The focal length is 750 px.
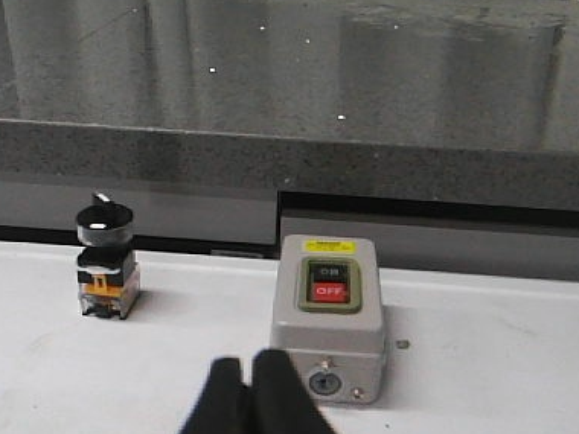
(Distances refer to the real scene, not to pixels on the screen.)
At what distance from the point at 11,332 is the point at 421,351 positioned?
24.6cm

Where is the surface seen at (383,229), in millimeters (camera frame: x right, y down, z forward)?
(66, 9, 534)

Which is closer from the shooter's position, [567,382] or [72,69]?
[567,382]

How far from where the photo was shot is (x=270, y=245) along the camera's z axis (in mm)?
555

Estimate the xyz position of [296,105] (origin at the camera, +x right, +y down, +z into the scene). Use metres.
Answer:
(0.005, -0.084, 0.566)

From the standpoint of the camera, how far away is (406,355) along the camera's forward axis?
17.57 inches

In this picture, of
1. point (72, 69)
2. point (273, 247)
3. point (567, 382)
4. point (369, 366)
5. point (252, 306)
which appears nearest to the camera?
point (369, 366)

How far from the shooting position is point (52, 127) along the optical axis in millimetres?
503

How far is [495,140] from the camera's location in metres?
0.508

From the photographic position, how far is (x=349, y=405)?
1.318ft

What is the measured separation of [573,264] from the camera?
53.4 centimetres

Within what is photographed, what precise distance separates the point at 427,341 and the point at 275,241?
144 mm

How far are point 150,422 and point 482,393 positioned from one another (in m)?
0.179

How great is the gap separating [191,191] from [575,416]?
0.280m

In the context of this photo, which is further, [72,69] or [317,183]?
[72,69]

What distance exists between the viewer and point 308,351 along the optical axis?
1.266ft

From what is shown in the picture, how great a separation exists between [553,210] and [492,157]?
6.8 cm

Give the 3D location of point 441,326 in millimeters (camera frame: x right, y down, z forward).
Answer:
(94, 68, 475)

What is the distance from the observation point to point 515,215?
528mm

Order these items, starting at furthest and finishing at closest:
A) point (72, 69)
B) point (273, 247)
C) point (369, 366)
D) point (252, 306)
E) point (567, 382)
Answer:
1. point (72, 69)
2. point (273, 247)
3. point (252, 306)
4. point (567, 382)
5. point (369, 366)

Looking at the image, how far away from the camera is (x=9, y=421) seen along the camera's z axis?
0.379 metres

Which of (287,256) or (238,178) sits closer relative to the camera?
(287,256)

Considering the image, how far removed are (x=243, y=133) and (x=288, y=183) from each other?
0.046 m
